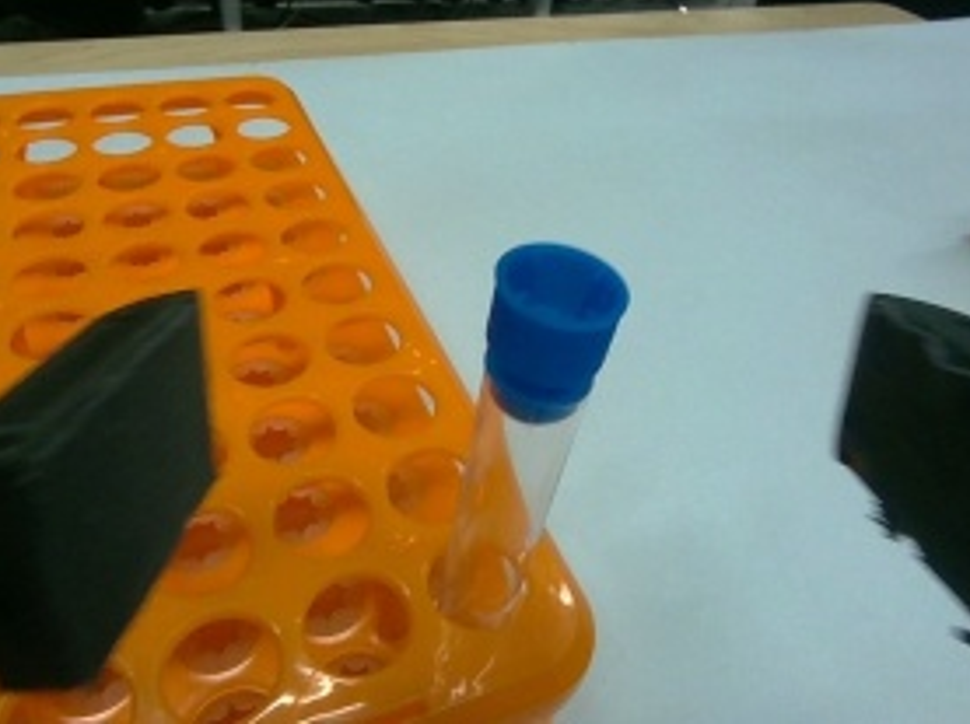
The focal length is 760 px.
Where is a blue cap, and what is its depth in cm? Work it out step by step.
Position in the image: (562, 299)
Endpoints: (509, 409), (578, 248)
Size in pixels = √((578 − 509)² + (409 − 248)²) = 175 px
Actual size ≈ 2.2 cm
Distance from the camera = focal length × actual size ÷ size in pixels = 760 × 2.2 ÷ 175 = 9.6 cm
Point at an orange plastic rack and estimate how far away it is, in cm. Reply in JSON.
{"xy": [92, 197], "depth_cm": 21.7}
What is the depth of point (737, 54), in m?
0.496
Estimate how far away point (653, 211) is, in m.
0.334
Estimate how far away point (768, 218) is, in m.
0.341
